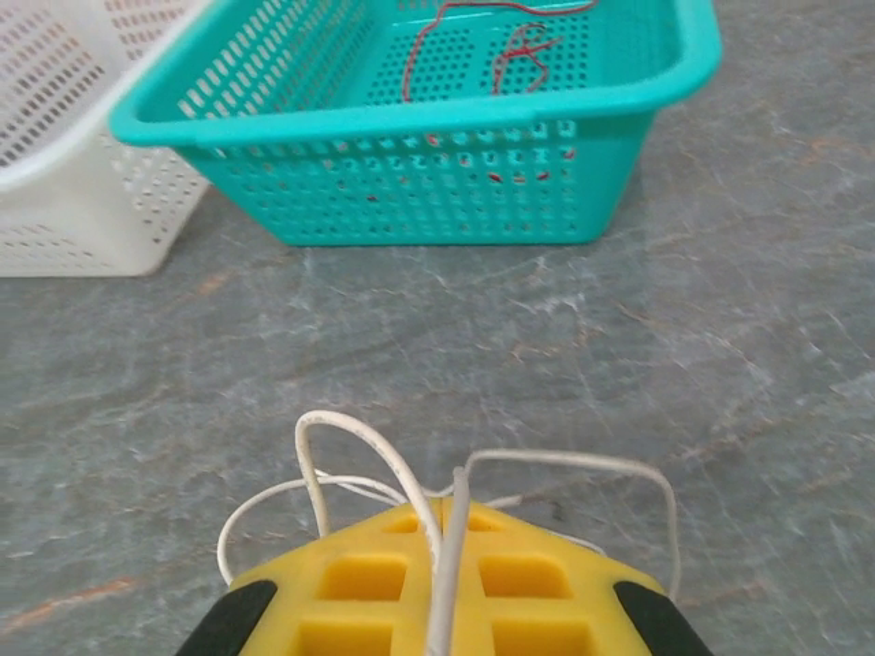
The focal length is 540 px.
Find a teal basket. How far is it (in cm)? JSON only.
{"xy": [275, 94], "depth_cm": 34.1}
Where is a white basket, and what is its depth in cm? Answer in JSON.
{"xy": [92, 205], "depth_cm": 27.3}
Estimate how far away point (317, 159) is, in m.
0.24
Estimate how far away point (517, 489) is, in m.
0.21
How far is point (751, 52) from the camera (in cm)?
36.1
